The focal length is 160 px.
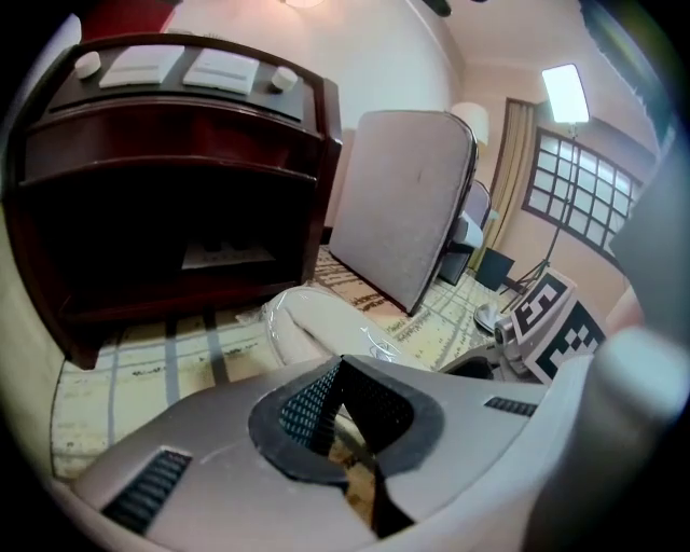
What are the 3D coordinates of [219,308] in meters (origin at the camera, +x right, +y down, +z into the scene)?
(-0.283, 0.087, 0.323)

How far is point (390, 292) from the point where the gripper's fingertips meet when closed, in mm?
474

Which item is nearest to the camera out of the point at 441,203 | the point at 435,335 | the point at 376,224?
the point at 441,203

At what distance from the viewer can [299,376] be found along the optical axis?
76mm

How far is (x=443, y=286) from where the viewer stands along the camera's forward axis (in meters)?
0.85

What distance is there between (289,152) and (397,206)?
39.9cm

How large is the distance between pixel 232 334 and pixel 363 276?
1.620 feet

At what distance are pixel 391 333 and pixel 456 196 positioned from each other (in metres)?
0.40

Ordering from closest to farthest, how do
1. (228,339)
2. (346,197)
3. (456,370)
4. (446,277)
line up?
(456,370), (228,339), (346,197), (446,277)

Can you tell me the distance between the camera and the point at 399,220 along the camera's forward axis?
49.7 centimetres

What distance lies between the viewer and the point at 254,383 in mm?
67

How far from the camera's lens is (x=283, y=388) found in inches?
2.53

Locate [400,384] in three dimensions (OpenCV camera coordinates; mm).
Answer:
(28, 53, 66)

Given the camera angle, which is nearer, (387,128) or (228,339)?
(228,339)

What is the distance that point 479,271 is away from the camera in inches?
47.49

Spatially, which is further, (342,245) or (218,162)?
(342,245)

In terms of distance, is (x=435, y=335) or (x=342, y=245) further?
(x=342, y=245)

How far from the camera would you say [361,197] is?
2.035 feet

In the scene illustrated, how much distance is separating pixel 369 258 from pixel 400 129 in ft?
1.57

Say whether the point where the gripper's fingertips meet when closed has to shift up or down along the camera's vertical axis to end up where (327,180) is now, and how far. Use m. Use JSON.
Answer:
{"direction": "up", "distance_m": 0.200}

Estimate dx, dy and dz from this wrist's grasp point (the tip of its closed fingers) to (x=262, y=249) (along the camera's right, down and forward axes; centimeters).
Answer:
(-20.7, -10.9, 27.8)

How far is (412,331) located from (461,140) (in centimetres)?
55.1

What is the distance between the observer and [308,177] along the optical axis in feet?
0.74

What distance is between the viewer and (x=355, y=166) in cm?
63.0

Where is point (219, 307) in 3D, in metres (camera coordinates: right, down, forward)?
(-0.285, 0.085, 0.326)

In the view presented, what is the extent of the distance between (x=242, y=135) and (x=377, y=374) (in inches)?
10.58

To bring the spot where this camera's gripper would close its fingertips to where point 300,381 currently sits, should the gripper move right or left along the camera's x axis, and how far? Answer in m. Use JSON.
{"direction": "left", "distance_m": 0.028}
